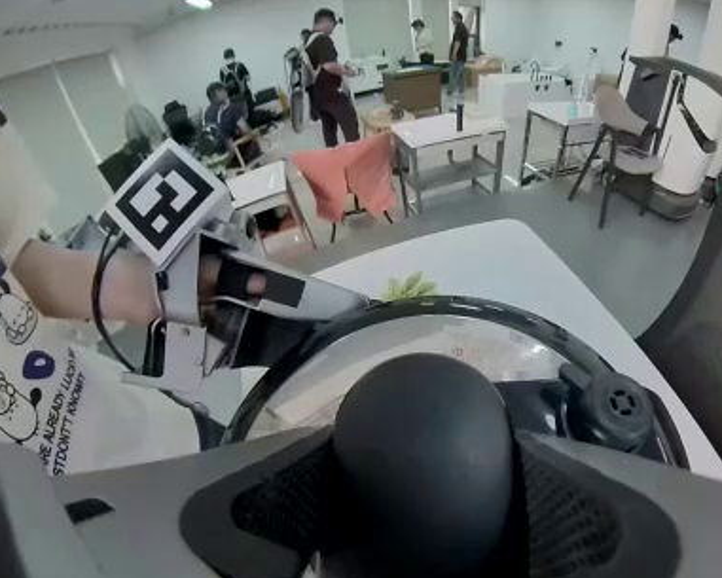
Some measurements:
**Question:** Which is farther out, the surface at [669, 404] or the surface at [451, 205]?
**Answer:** My answer is the surface at [451, 205].

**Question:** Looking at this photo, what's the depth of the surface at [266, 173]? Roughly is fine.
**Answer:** Its depth is about 1.8 meters.

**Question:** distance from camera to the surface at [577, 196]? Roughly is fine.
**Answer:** 1.7 meters.

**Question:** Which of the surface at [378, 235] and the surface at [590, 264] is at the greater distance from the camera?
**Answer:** That would be the surface at [378, 235].

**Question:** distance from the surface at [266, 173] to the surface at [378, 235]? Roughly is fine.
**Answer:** The distance is about 0.8 meters.

